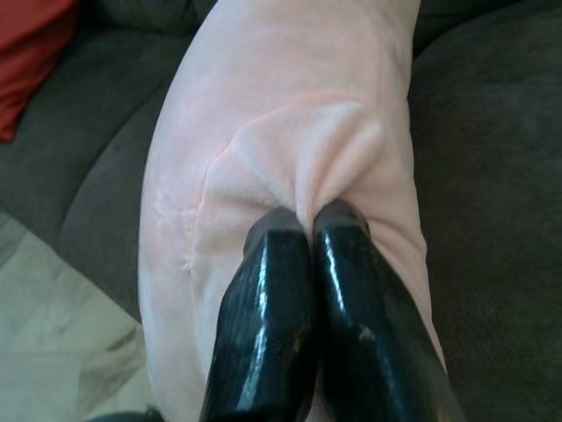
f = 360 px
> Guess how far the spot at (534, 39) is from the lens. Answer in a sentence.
It's roughly 345 millimeters from the lens.
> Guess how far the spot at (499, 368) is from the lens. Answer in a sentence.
It's roughly 239 millimeters from the lens.
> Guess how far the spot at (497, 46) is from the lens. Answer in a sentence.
It's roughly 364 millimeters from the lens.
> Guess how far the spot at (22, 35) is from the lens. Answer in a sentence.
It's roughly 786 millimeters from the lens.
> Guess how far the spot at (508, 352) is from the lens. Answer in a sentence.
It's roughly 241 millimeters from the lens.
